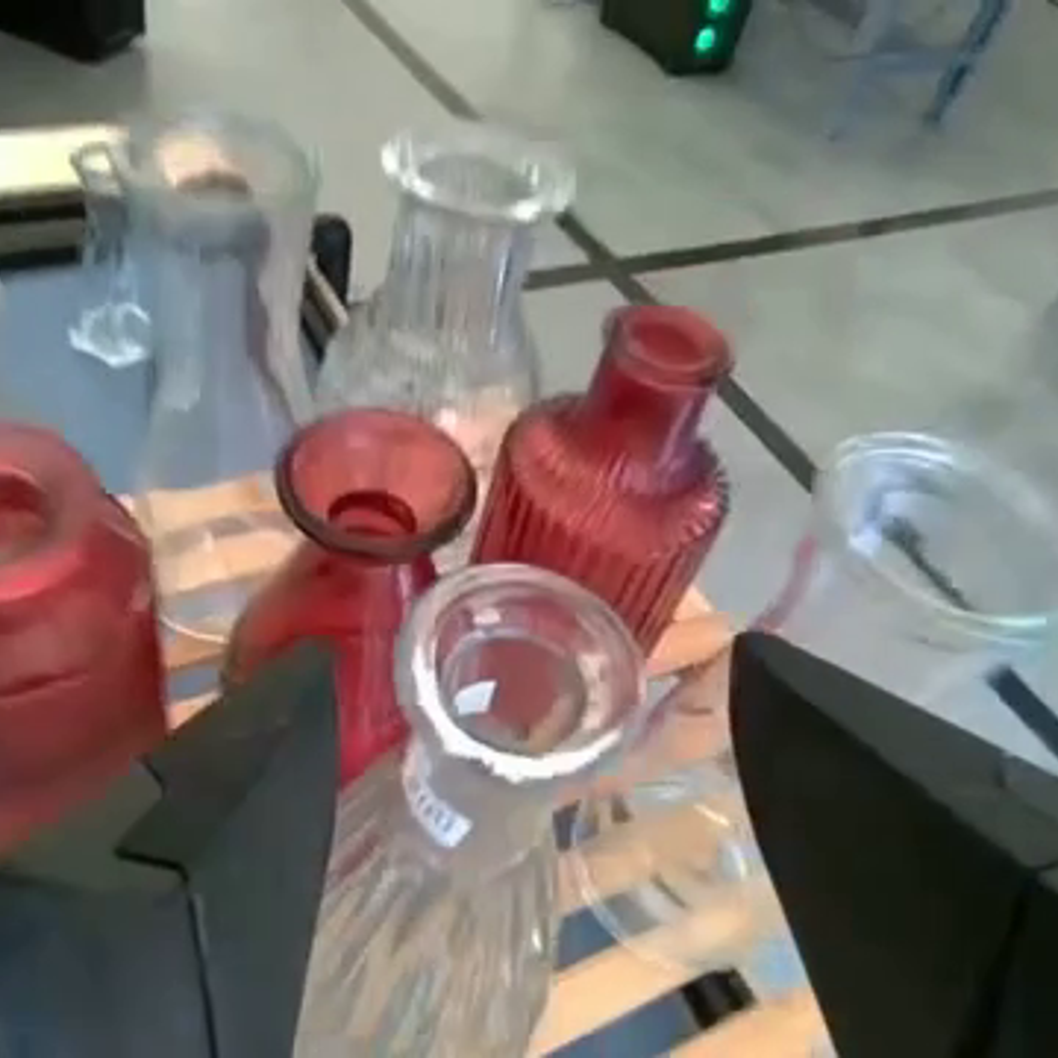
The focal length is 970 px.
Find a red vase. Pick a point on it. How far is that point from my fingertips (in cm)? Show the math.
Where the fingertips would meet: pixel (525, 692), depth ≈ 10.9 cm
Red vase: pixel (606, 495), depth ≈ 22.4 cm
Ahead = object depth − fingertip depth = 22.4 − 10.9 = 11.5 cm
Right of the fingertips ≈ 3.0 cm
Down from the fingertips ≈ -2.6 cm
Distance = √(ahead² + right² + down²) = √(11.5² + 3.0² + (-2.6)²) = 12.2 cm
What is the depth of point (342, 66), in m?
2.836
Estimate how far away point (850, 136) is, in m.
3.017
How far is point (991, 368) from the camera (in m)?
2.262
